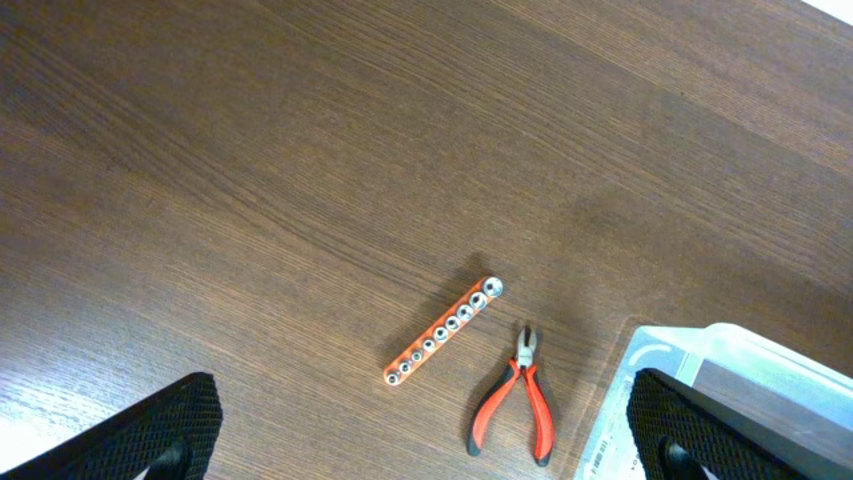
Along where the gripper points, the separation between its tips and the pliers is 20 cm.
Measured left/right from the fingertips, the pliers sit 8 cm right.
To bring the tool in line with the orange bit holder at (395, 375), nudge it left.
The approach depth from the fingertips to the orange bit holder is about 19 cm.
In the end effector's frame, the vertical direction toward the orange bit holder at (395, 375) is down.
